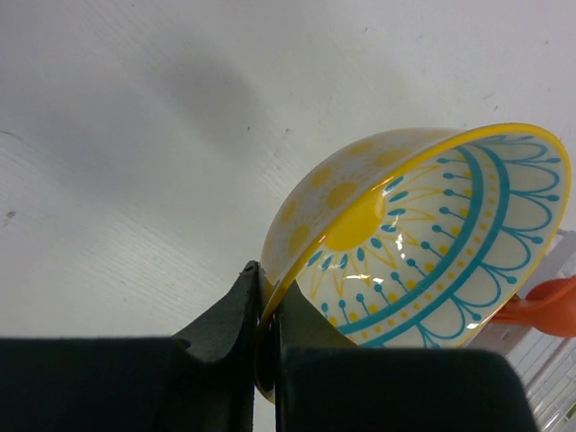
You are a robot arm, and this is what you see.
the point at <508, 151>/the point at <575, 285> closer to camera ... the point at <508, 151>
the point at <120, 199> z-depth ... 24.0cm
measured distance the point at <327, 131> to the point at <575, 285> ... 18.7cm
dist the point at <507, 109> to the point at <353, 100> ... 16.3cm
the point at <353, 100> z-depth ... 28.2cm
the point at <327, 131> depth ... 28.2cm
